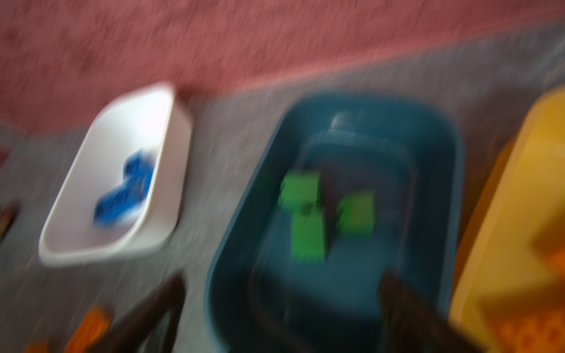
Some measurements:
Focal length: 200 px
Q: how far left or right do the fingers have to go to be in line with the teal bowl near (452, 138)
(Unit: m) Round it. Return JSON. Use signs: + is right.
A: {"right_m": 0.14}
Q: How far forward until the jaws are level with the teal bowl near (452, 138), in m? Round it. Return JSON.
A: {"value_m": 0.09}
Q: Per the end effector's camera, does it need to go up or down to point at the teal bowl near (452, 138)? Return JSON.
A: {"value": "up"}
